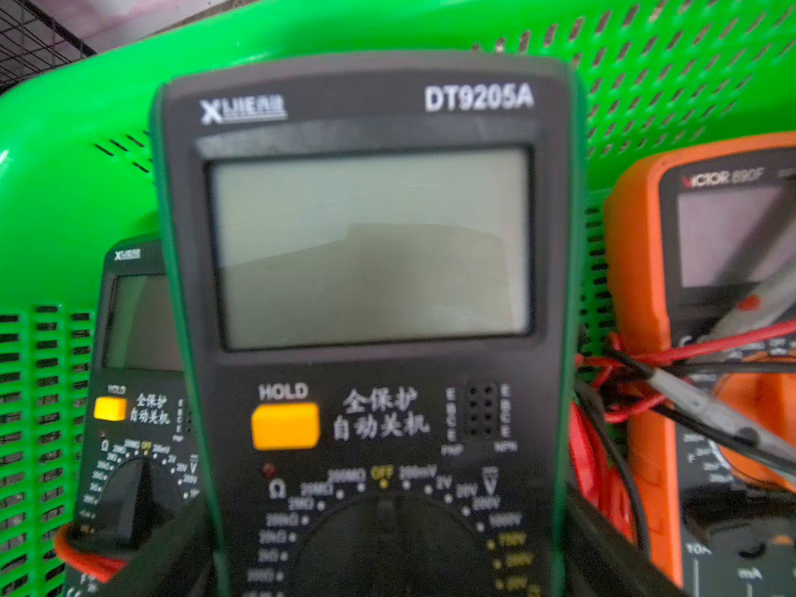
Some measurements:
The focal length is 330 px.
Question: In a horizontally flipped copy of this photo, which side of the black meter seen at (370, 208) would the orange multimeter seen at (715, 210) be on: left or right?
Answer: left

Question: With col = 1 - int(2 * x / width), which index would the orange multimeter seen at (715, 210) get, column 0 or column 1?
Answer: column 0

